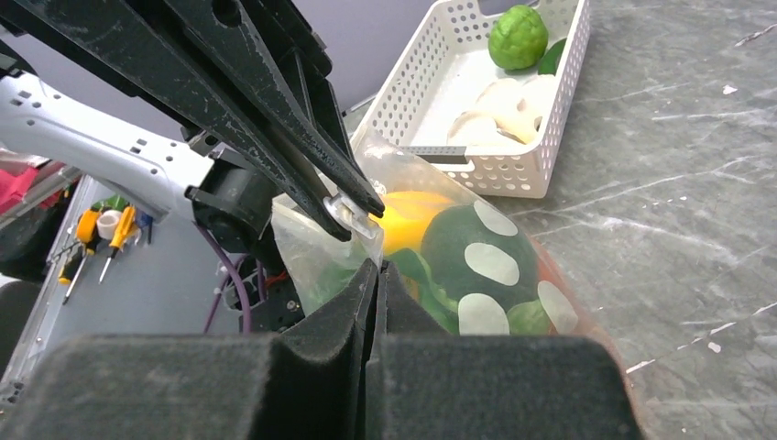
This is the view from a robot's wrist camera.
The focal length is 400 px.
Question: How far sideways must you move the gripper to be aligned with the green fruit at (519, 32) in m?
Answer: 0.152 m to the right

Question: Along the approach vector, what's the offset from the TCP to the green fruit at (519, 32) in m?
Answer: approximately 0.394 m

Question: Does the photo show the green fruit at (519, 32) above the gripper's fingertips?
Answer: yes

